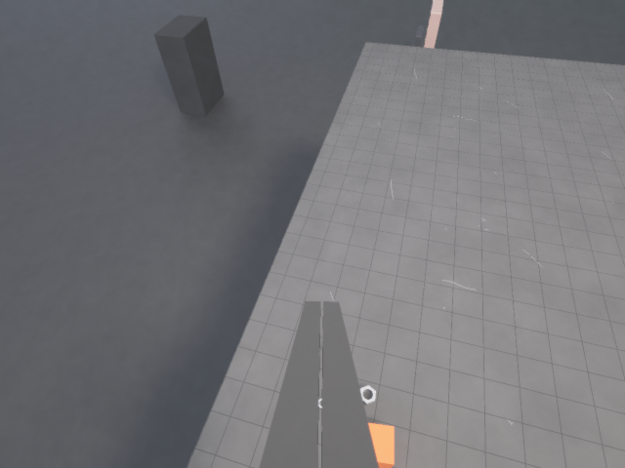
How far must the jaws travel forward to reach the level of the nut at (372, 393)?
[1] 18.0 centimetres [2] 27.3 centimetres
1

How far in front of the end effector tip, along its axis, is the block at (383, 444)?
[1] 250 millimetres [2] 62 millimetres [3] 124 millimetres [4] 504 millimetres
3

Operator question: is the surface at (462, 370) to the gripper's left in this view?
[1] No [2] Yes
1

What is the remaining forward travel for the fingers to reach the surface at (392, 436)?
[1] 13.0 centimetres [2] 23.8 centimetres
1

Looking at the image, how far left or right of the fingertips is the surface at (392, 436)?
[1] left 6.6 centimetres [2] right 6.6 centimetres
2

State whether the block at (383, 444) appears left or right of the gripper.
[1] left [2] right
2

